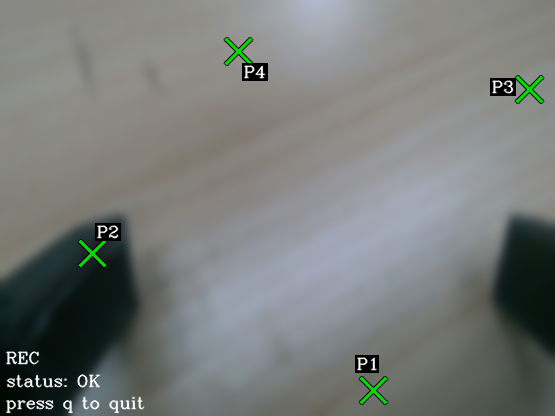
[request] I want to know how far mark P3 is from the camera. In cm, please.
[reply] About 13.0 cm.
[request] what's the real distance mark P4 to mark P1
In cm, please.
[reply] About 11.8 cm.
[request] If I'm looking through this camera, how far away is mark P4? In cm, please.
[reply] About 13.7 cm.
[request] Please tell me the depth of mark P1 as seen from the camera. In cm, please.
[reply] About 8.8 cm.
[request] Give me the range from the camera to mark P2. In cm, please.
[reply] About 7.1 cm.
